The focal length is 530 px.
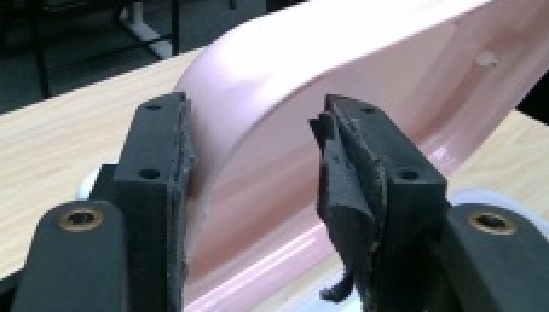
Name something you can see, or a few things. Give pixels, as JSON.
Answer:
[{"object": "pink lid", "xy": [426, 30]}]

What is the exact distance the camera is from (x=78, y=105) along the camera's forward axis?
55.0cm

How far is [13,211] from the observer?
426mm

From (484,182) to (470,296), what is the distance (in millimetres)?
488

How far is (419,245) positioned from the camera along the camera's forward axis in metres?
0.080

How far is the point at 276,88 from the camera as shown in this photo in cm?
9.7

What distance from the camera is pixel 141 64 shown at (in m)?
1.787

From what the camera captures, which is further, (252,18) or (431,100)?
(252,18)

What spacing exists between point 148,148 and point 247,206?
0.129m

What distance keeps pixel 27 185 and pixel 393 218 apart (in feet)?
1.454

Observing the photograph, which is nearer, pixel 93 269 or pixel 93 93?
pixel 93 269

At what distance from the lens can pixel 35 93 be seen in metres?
1.590

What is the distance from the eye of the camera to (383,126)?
0.314 ft

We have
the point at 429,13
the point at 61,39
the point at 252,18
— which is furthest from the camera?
the point at 252,18

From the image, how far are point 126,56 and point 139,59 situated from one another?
51 millimetres

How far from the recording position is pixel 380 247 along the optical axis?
3.18 inches

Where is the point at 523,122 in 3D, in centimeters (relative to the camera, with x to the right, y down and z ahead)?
(26.8, -3.8, 60.3)

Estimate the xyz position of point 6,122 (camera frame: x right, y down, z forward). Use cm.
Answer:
(-27.8, -3.4, 51.5)
